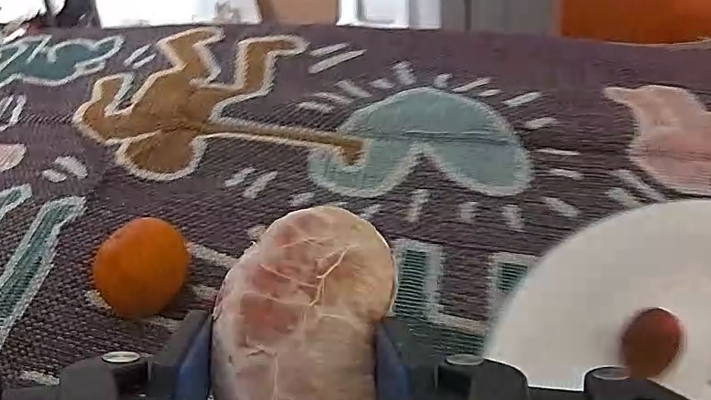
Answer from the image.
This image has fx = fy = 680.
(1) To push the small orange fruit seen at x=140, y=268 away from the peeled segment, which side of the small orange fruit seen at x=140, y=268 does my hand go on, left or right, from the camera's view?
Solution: right
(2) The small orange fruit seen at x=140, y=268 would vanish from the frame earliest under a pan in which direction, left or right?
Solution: right
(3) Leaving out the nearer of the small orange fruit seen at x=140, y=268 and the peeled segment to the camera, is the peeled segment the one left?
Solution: no
